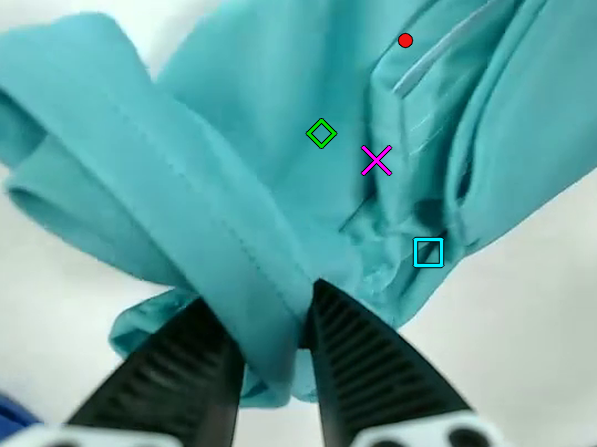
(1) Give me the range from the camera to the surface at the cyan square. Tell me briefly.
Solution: 19.1 centimeters or so.
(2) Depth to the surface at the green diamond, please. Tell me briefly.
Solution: Approximately 17.0 centimeters.
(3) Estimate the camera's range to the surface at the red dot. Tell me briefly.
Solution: Somewhere near 15.5 centimeters.
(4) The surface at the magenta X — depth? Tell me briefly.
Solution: Somewhere near 17.0 centimeters.
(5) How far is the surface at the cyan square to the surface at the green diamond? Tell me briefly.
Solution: I'd say 6.3 centimeters.
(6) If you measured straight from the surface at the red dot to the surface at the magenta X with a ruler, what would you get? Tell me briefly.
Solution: About 4.0 centimeters, straight-line.
